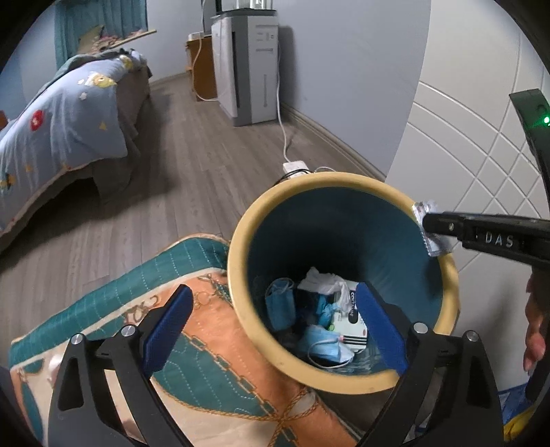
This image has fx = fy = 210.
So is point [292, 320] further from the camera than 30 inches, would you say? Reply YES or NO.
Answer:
NO
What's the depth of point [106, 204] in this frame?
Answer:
Approximately 24.5 inches
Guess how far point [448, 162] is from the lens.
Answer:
Approximately 10.2 inches
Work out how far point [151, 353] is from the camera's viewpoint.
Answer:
Approximately 2.4 inches
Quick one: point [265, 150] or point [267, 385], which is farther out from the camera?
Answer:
Point [265, 150]
